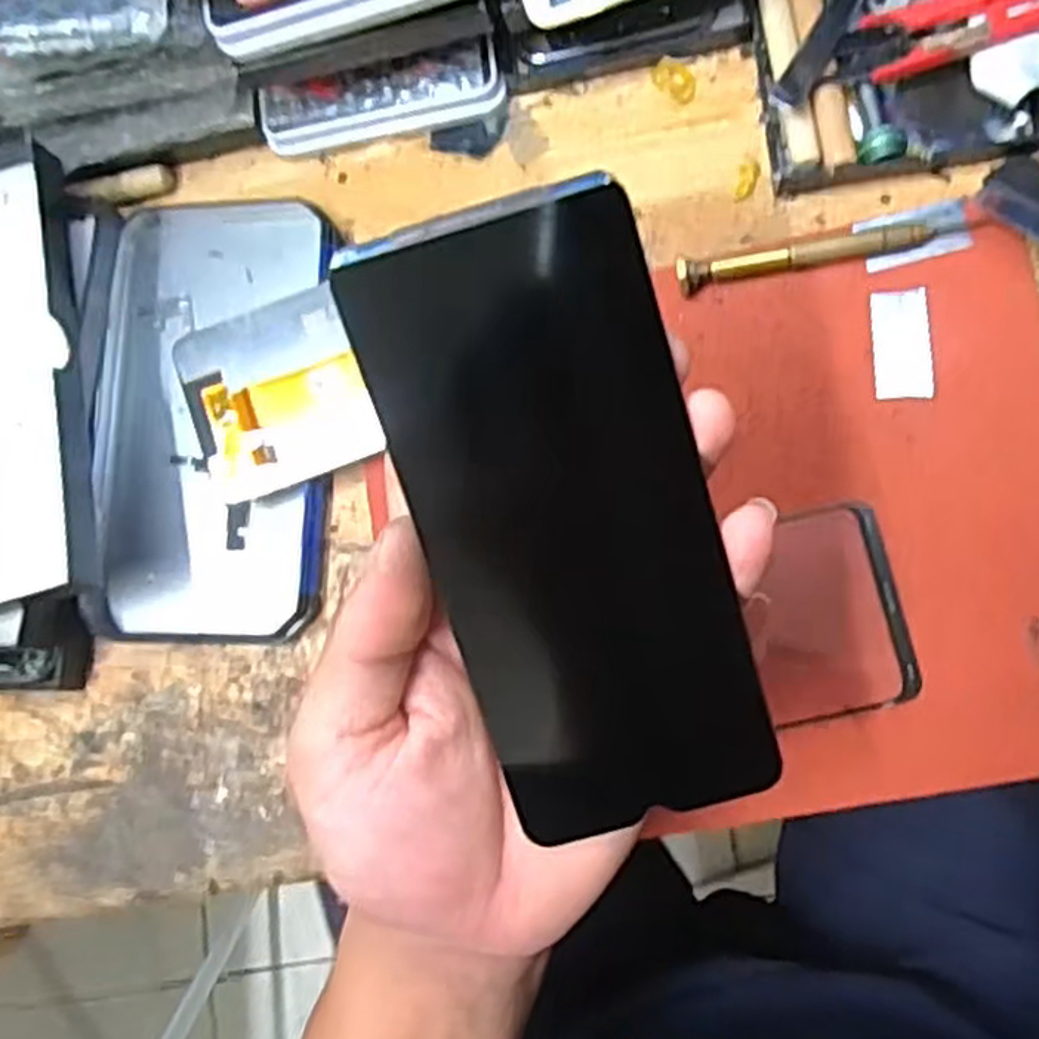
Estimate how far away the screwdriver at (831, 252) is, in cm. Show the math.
Edges: (677, 281), (986, 223)
Physical size parallel to the image plane ≈ 11.4 cm
Apparent size = sqrt((986 - 677)^2 + (281 - 223)^2) = 314 px
Focal length ≈ 970 px
Depth = focal length * physical size / apparent size = 970 * 11.4 / 314 = 35.2 cm
